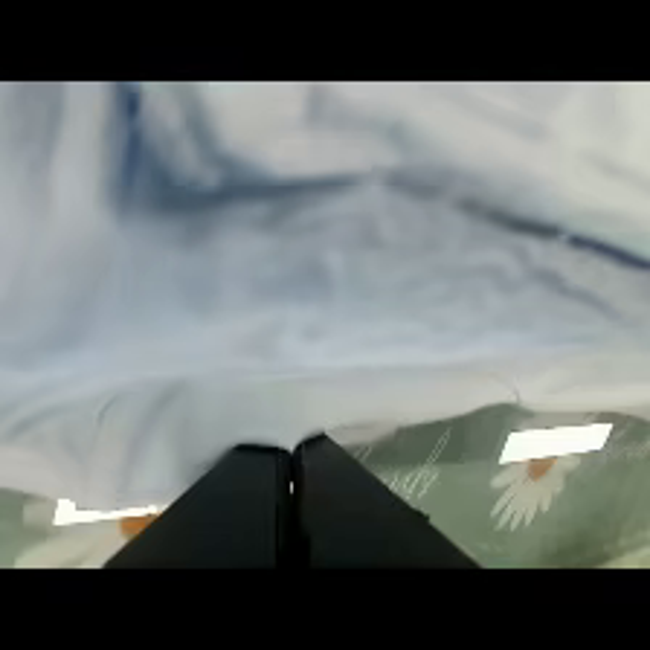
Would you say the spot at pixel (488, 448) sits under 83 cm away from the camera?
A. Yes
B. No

A.

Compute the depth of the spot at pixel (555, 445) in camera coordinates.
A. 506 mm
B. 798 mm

A.

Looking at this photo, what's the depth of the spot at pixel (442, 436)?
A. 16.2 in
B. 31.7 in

A.

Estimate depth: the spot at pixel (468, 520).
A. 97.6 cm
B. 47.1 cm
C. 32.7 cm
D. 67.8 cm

B.

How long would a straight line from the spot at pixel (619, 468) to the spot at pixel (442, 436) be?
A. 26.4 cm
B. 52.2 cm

A.

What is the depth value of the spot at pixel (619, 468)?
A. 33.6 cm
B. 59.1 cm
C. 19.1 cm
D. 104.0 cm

B.

